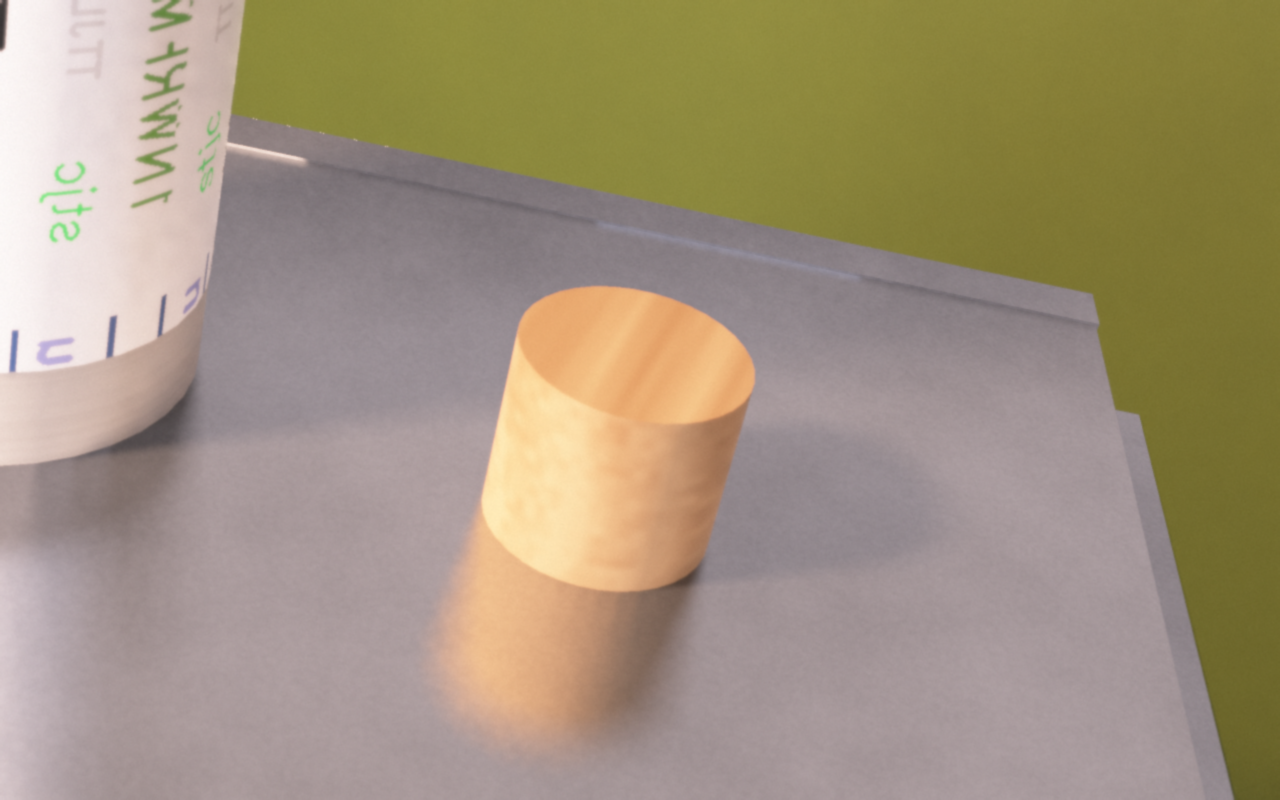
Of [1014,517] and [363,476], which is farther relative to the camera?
[1014,517]

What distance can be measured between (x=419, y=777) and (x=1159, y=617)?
0.117 m

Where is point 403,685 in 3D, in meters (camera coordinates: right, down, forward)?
(-0.029, 0.035, 0.285)

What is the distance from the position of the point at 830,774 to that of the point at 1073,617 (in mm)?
56

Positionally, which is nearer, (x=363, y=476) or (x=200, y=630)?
(x=200, y=630)

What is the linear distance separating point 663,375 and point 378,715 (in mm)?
59

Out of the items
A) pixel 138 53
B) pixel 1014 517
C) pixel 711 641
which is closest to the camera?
pixel 138 53

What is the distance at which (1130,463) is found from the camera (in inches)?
15.24

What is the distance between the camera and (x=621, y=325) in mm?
312

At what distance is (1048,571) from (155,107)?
0.467 ft

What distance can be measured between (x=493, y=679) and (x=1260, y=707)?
27.46 inches

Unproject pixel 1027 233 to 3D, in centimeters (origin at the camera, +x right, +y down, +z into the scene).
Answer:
(14.8, -6.4, 88.6)

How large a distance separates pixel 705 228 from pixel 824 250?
0.069 ft

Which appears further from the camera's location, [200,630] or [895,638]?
[895,638]

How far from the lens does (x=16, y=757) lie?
262 millimetres

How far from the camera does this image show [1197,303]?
86.7cm

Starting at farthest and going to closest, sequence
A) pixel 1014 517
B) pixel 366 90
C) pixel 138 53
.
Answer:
pixel 366 90
pixel 1014 517
pixel 138 53

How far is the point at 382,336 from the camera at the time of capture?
349 millimetres

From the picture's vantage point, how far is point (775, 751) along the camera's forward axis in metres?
0.290

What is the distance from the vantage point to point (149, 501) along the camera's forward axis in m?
0.305

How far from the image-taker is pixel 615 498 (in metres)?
0.301

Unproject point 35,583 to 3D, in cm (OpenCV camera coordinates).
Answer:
(-7.5, 2.3, 28.7)

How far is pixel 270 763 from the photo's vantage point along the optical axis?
0.884 feet
